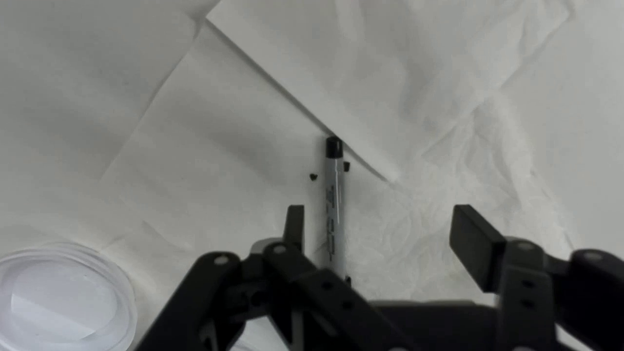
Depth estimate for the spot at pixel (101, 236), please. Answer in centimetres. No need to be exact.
The depth is 22 centimetres.

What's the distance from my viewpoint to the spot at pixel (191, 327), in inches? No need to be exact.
3 inches or so.

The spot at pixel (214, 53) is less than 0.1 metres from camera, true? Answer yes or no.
no

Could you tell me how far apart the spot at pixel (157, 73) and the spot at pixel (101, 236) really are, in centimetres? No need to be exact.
About 11 centimetres apart.

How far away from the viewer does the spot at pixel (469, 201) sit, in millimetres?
That's 205 millimetres.

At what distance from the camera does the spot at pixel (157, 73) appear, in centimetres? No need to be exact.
Estimated at 18 centimetres.

